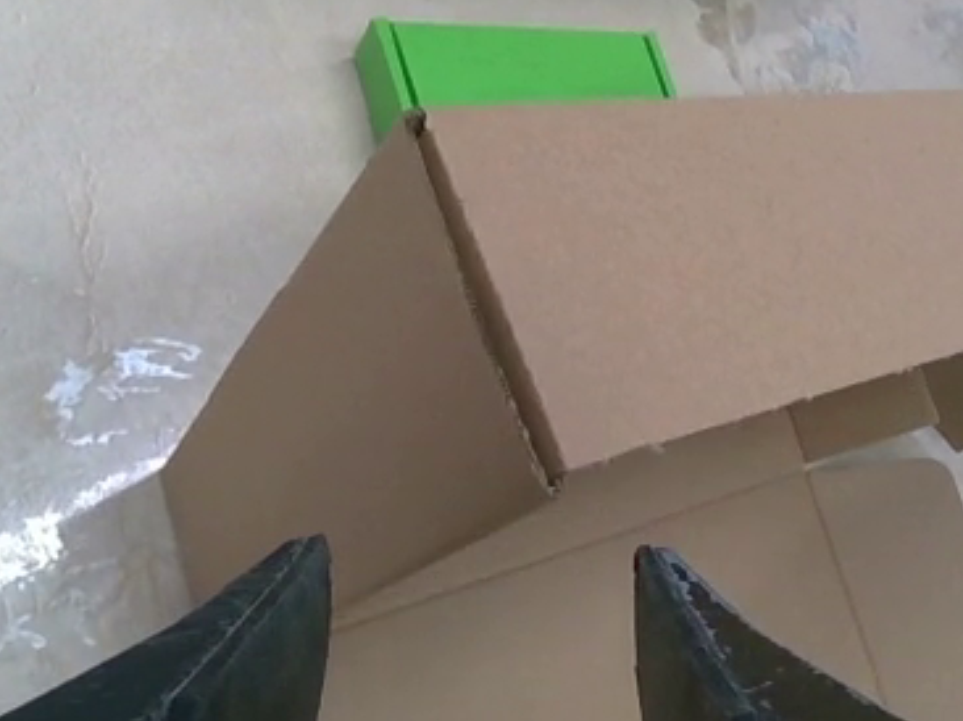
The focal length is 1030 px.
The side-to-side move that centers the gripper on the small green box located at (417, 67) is 3.1 cm to the left.
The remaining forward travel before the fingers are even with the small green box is 23.8 cm.
